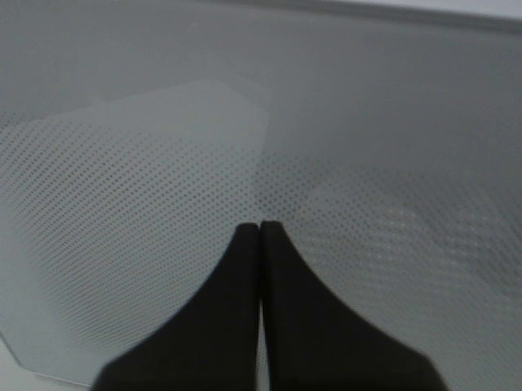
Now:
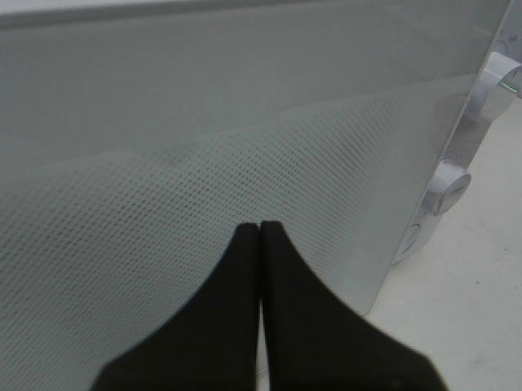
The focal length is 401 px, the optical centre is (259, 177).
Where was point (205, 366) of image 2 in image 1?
on the gripper
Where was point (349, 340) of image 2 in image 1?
on the gripper
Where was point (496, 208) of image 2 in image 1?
out of view
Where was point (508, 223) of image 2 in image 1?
out of view
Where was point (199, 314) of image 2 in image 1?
on the gripper
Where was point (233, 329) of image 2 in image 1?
on the gripper
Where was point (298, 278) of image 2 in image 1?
on the gripper
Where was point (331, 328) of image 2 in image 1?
on the gripper
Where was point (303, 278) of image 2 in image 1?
on the gripper
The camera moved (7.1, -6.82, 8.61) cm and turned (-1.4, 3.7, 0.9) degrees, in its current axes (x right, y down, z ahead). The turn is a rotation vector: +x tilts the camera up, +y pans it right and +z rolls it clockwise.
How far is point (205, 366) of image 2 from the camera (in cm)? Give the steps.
Match in image 1: it moves with the camera, so can't triangulate
Depth ~ 5.5 cm
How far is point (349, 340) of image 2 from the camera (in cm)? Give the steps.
Match in image 1: it moves with the camera, so can't triangulate
Depth ~ 6.2 cm
